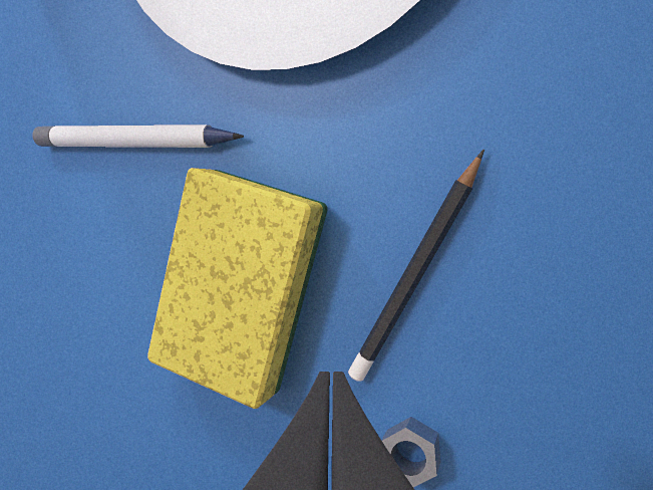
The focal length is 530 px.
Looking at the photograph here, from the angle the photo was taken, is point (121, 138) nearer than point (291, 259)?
No

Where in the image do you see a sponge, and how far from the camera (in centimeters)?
[235,284], 25.9 centimeters

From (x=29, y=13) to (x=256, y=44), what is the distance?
0.535ft

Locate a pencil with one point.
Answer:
[415, 270]

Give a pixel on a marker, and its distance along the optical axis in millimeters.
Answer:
(132, 136), 289 millimeters

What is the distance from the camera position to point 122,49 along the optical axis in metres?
0.300

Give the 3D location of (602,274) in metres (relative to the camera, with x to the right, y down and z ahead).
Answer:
(0.119, 0.013, 0.225)

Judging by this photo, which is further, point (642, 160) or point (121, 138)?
point (121, 138)

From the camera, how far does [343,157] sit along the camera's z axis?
0.856 ft

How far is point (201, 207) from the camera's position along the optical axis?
0.262 m

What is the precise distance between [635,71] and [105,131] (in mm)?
263

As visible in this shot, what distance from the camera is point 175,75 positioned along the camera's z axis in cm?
29.0

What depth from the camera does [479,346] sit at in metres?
0.246

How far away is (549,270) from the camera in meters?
0.233

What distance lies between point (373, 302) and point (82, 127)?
193 millimetres

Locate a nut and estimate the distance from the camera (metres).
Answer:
(421, 438), 0.246 metres

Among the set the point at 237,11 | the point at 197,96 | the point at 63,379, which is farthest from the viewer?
the point at 63,379

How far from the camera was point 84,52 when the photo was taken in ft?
1.015

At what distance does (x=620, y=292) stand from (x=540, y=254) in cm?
3.6

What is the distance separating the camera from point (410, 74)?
246 mm

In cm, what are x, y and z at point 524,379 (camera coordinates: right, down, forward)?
(9.1, 6.1, 24.1)
